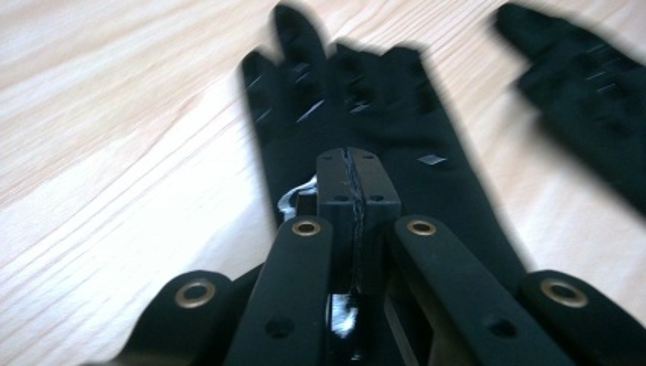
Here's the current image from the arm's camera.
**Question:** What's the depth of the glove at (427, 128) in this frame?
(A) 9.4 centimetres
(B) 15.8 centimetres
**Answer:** (B)

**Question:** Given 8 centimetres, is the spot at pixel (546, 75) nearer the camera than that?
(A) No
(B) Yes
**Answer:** (A)

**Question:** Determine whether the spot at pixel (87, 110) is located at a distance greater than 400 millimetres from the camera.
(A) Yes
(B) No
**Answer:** (B)

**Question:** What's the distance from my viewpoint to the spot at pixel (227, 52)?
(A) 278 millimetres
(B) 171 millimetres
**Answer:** (B)

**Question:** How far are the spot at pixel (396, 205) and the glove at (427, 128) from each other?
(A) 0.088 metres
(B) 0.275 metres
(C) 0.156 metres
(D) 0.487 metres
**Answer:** (A)

